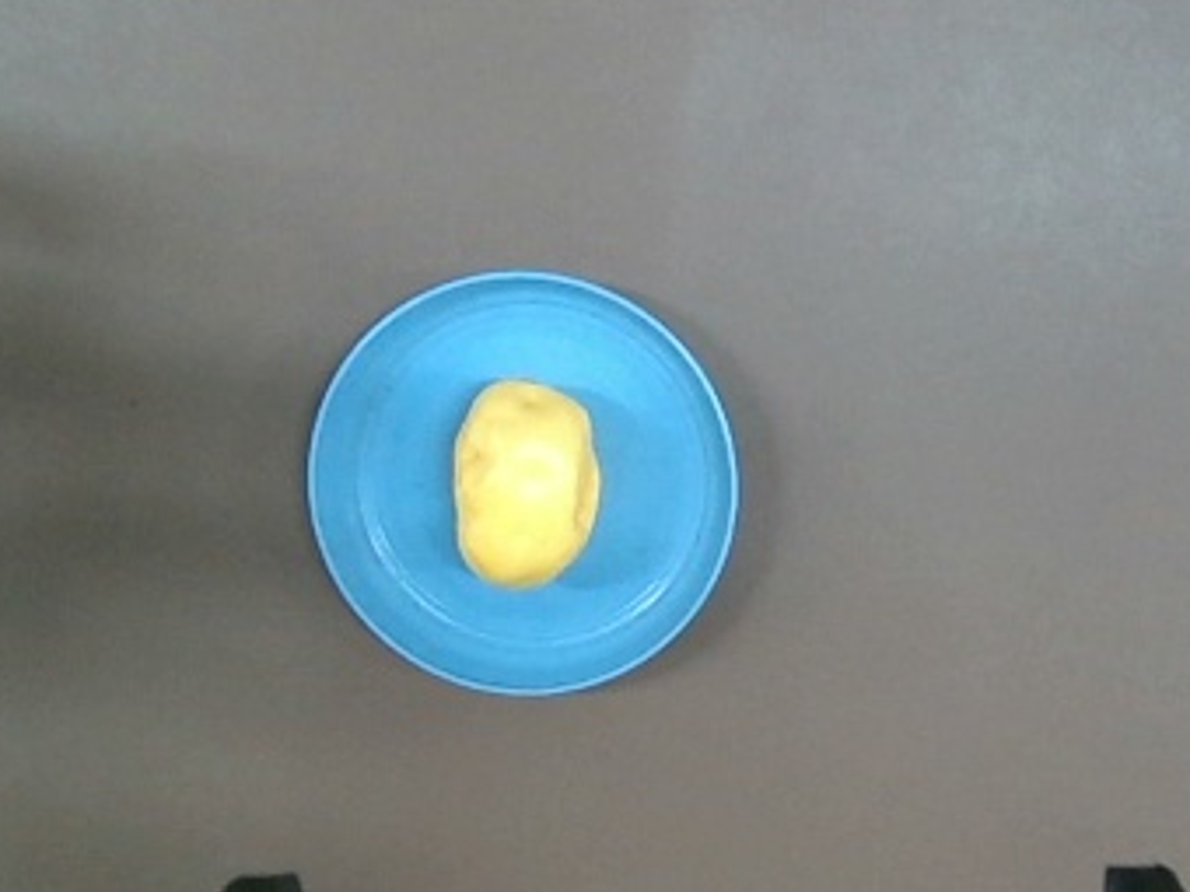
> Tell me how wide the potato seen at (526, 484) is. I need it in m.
About 0.06m.
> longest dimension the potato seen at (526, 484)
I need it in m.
It's 0.09m long.
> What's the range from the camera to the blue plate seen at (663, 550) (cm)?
64cm.
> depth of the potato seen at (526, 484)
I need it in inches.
Estimated at 23in.
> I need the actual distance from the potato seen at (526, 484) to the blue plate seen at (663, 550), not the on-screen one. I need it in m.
Around 0.08m, point to point.
